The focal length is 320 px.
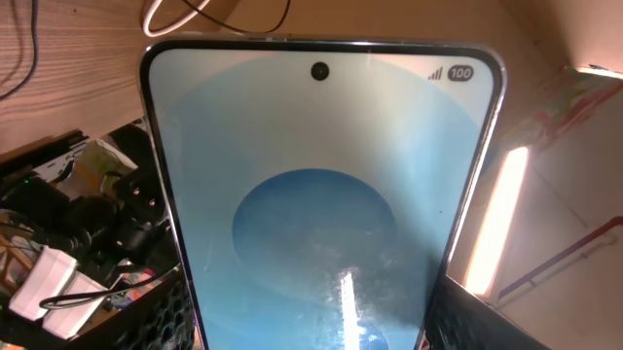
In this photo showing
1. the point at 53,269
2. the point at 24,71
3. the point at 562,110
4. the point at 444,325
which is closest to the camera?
the point at 444,325

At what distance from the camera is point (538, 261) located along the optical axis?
2256mm

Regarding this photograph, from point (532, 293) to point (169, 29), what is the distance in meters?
2.69

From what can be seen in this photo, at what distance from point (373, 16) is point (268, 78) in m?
0.83

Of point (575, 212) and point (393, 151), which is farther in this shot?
point (575, 212)

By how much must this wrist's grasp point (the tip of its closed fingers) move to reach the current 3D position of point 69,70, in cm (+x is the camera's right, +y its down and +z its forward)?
(-31.9, -17.3, 31.6)

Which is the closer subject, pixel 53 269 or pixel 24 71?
pixel 24 71

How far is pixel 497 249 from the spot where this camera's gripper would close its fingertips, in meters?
2.05

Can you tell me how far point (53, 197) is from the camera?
45.4 cm

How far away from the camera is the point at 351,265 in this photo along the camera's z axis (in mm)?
81

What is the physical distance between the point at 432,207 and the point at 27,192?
56.8cm

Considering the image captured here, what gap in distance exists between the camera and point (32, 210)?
43.7cm

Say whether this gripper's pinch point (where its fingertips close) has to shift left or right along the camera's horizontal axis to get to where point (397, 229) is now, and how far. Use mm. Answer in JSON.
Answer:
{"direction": "right", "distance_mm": 21}

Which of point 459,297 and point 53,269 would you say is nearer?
point 459,297

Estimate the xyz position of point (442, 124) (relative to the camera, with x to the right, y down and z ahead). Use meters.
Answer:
(0.026, -0.010, 0.064)

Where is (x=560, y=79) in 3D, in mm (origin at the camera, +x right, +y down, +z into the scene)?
(650, -254, 817)

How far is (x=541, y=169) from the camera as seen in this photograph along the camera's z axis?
8.252 feet

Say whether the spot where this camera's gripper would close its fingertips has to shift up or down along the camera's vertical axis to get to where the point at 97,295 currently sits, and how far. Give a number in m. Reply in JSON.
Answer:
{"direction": "down", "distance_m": 0.152}

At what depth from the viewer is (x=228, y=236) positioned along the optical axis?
0.253 ft

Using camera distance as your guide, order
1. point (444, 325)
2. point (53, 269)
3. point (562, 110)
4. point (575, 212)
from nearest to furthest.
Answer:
1. point (444, 325)
2. point (53, 269)
3. point (575, 212)
4. point (562, 110)

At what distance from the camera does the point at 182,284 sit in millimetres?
83

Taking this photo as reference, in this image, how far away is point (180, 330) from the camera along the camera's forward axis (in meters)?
0.08

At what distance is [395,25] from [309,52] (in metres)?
0.83

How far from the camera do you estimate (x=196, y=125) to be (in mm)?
65

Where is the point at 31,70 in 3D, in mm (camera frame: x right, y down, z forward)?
(-312, -118, 347)

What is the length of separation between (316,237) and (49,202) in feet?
1.74
